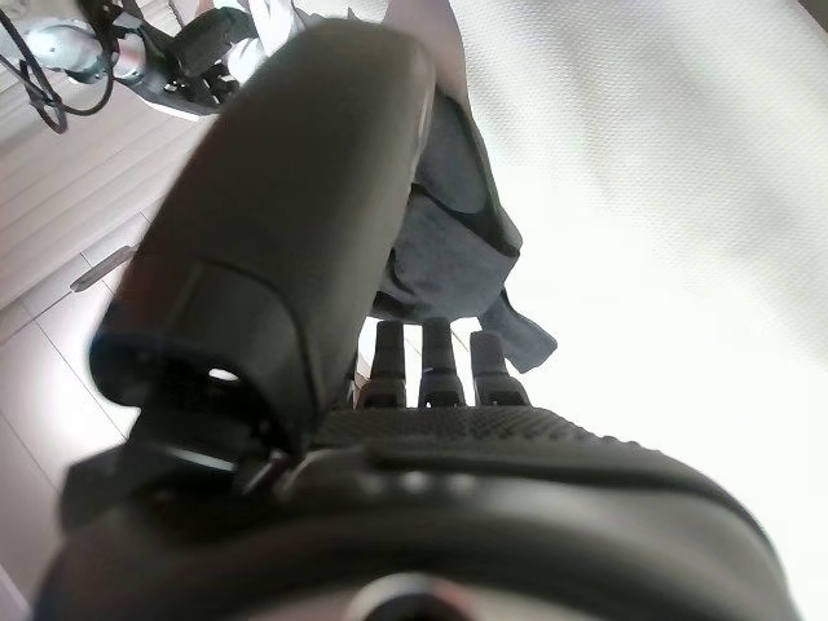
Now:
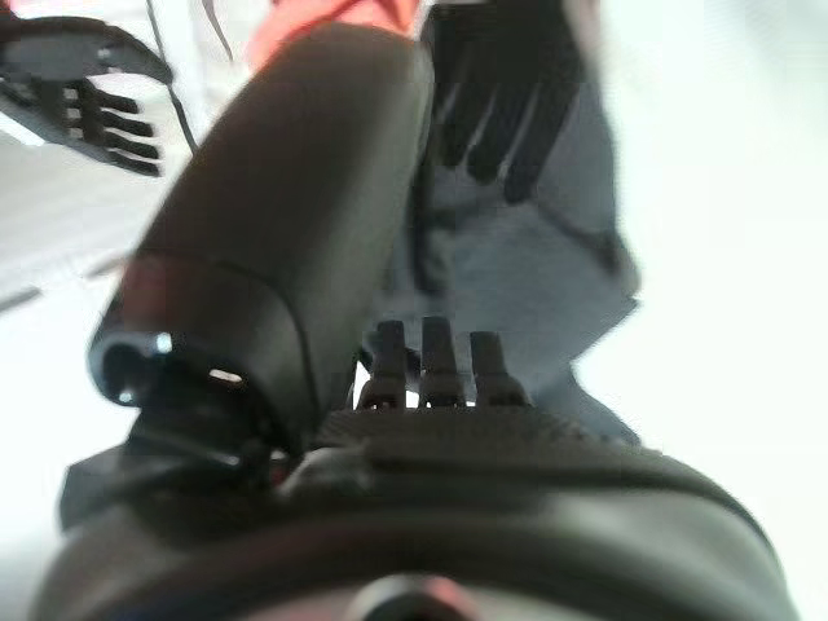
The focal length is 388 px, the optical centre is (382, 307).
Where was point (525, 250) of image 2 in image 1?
[427, 220]
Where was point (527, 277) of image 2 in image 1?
[431, 237]
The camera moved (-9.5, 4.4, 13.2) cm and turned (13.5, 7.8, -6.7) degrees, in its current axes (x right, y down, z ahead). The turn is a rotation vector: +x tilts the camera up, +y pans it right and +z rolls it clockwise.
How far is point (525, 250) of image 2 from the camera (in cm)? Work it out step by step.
Match in image 1: (427, 220)
Lens distortion: small
Corrected for the turn = (427, 220) rotated by (-13.5, -7.8, 6.7) degrees = (378, 316)
Disparity in x = 378 - 525 = -147 px
Pixels from centre = 378 - 382 = -4 px
Depth = (focal length * move right - pixels from centre * move ahead) / disparity = (388 * (-9.5) - (-4) * 13.2) / (-147) = (-3686 - (-52.8)) / (-147) = -3633.2 / (-147) = 24.7 cm
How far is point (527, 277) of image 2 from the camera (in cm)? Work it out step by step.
Match in image 1: (431, 237)
Lens distortion: small
Corrected for the turn = (431, 237) rotated by (-13.5, -7.8, 6.7) degrees = (380, 332)
Disparity in x = 380 - 527 = -147 px
Pixels from centre = 380 - 382 = -2 px
Depth = (focal length * move right - pixels from centre * move ahead) / disparity = (388 * (-9.5) - (-2) * 13.2) / (-147) = (-3686 - (-26.4)) / (-147) = -3659.6 / (-147) = 24.9 cm
